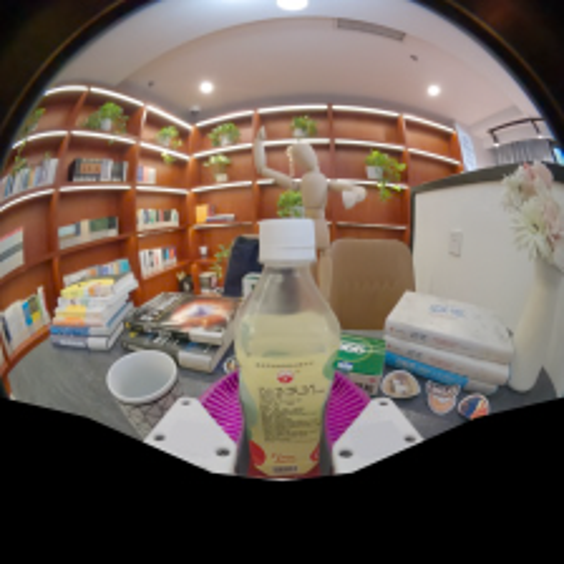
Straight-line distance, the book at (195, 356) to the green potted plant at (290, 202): 1.995 meters.
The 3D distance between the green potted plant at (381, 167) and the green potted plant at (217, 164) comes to 1.743 meters.
